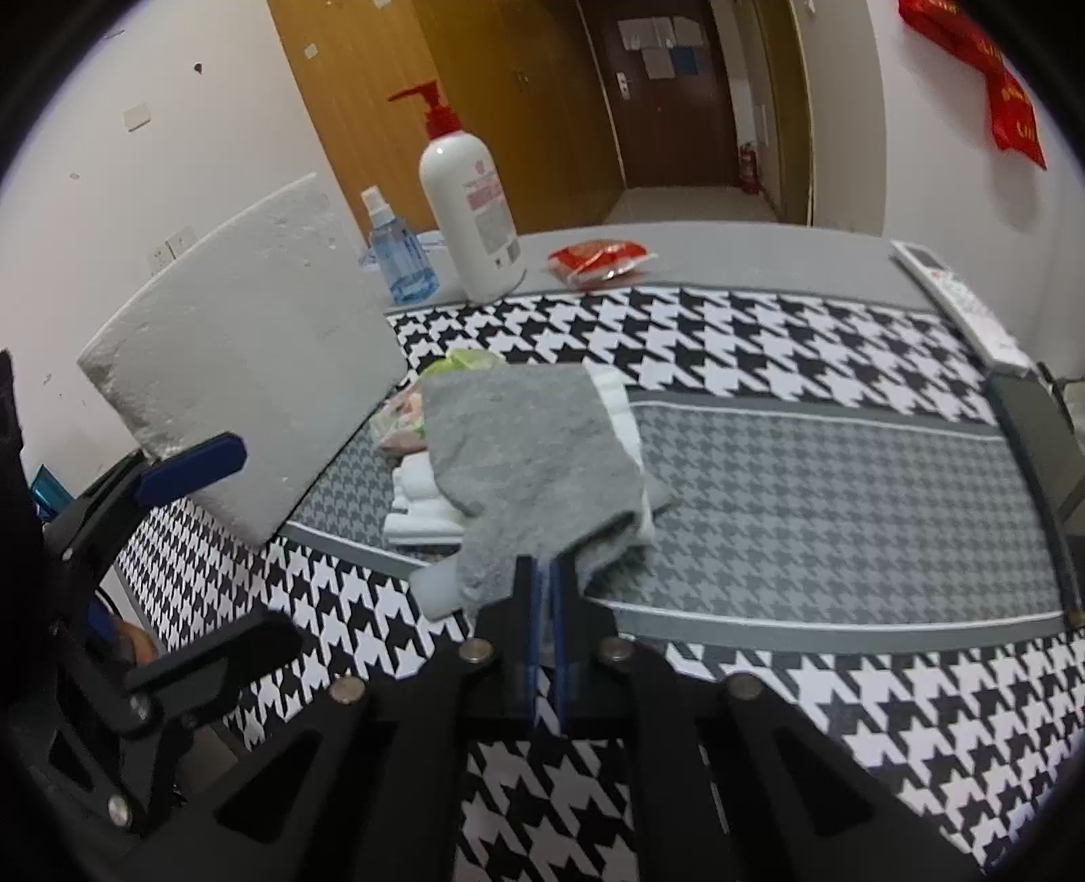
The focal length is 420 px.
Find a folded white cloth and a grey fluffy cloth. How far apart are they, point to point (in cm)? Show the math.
Folded white cloth: at (420, 489), depth ~ 18.9 cm
Grey fluffy cloth: at (521, 455), depth ~ 15.5 cm
Gap in the image plane ~ 5.2 cm
Depth gap = 18.9 - 15.5 = 3.4 cm
Distance = sqrt(gap in the image plane**2 + depth gap**2) = sqrt(5.2**2 + 3.4**2) = 6.2 cm
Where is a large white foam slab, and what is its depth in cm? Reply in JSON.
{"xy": [257, 380], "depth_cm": 18.5}
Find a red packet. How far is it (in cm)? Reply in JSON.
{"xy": [597, 262], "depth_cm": 28.6}
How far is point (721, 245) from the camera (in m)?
0.31
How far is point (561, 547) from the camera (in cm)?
13.2
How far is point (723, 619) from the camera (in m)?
0.13
